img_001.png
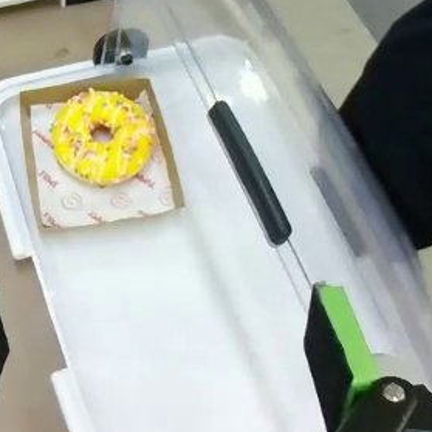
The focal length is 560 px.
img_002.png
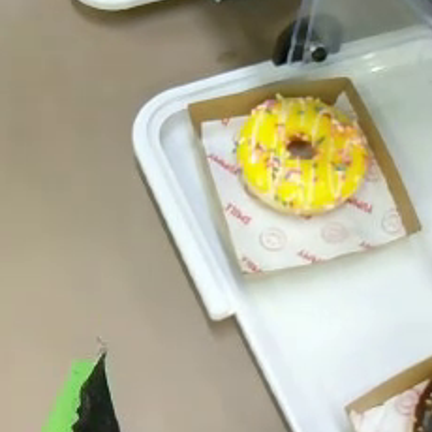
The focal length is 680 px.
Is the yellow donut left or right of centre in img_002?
Right

